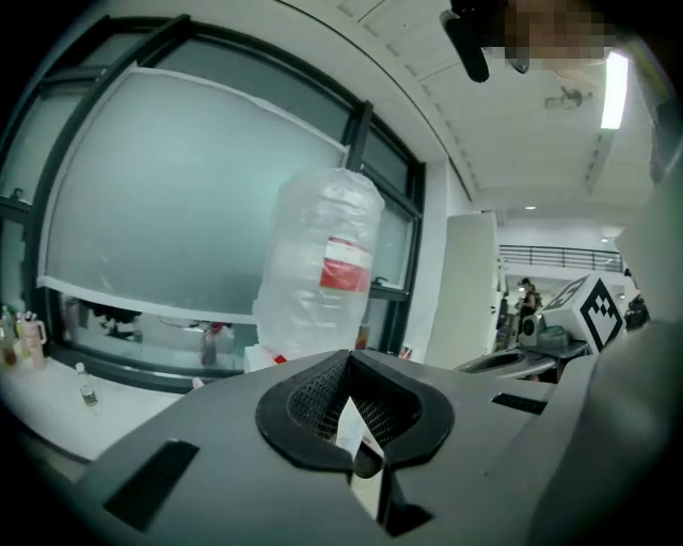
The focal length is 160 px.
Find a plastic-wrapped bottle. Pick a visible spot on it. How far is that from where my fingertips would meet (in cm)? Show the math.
Where the fingertips would meet: pixel (356, 345), depth: about 11.0 cm
Plastic-wrapped bottle: pixel (310, 306), depth: about 28.5 cm
Ahead = object depth - fingertip depth = 28.5 - 11.0 = 17.5 cm
Right of the fingertips: about -7.1 cm
Down from the fingertips: about 1.1 cm
Distance = sqrt(ahead^2 + right^2 + down^2) = sqrt(17.5^2 + (-7.1)^2 + 1.1^2) = 18.9 cm
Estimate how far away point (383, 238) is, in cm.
126.4
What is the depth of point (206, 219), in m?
0.580
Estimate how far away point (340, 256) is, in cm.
31.0
